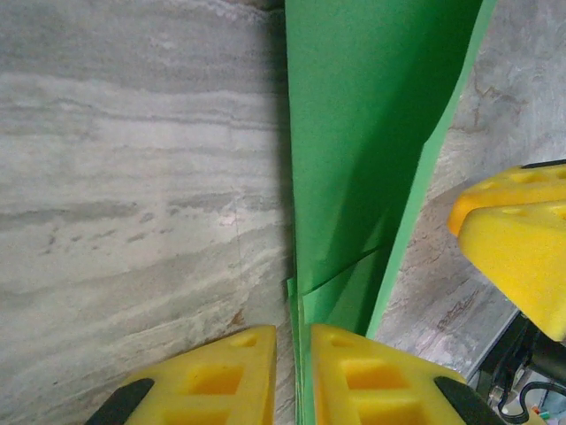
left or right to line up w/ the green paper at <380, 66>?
right
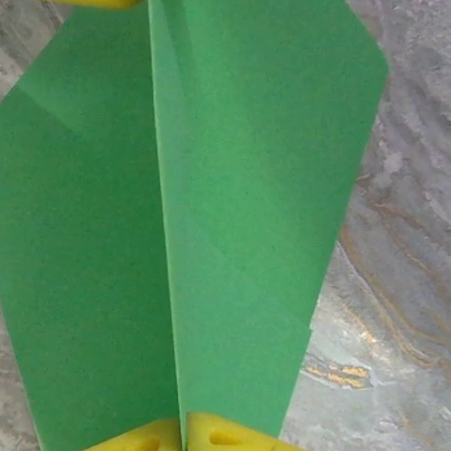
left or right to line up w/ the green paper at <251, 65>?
right
